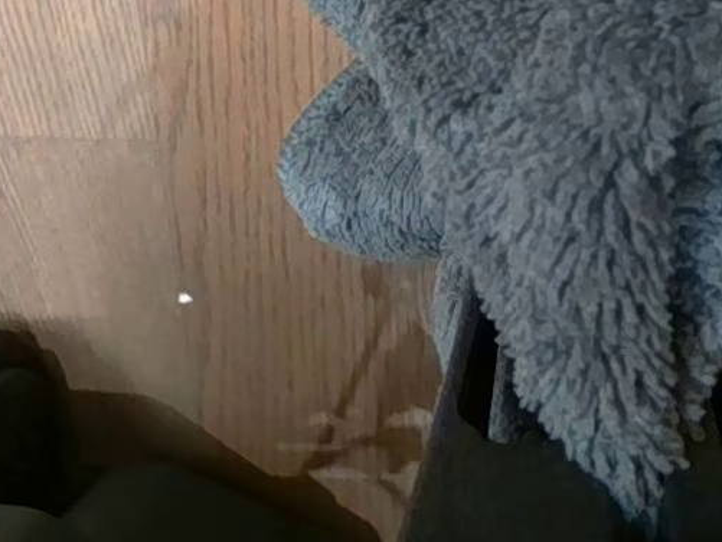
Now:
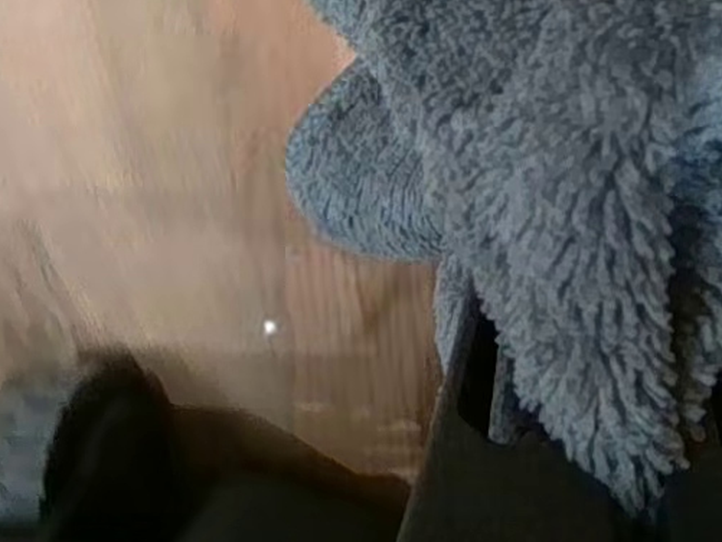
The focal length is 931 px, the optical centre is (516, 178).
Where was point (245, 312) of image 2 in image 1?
[158, 281]
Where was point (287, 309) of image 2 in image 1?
[205, 278]
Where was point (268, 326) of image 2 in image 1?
[183, 298]
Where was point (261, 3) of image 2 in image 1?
out of view
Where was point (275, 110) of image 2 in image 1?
[207, 50]
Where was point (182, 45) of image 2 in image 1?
out of view
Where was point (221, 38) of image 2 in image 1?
out of view
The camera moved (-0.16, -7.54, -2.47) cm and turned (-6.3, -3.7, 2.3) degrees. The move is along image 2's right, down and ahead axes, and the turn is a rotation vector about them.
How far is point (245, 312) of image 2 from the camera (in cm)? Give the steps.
In image 1: (158, 281)
Lens distortion: small
With the camera's turn undone = (158, 281) rotated by (6.3, 3.7, -2.3) degrees = (230, 190)
Disparity in y = 190 - 312 = -122 px
Pixels from centre = 190 - 178 = 12 px
Depth = (focal length * move down - pixels from centre * move ahead) / disparity = (931 * (-7.54) - 12 * (-2.47)) / (-122) = (-7019.74 - (-29.64)) / (-122) = -6990.1 / (-122) = 57.3 cm
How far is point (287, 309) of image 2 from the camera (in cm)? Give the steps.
In image 1: (205, 278)
Lens distortion: small
With the camera's turn undone = (205, 278) rotated by (6.3, 3.7, -2.3) degrees = (274, 185)
Disparity in y = 185 - 309 = -124 px
Pixels from centre = 185 - 178 = 7 px
Depth = (focal length * move down - pixels from centre * move ahead) / disparity = (931 * (-7.54) - 7 * (-2.47)) / (-124) = (-7019.74 - (-17.29)) / (-124) = -7002.45 / (-124) = 56.5 cm
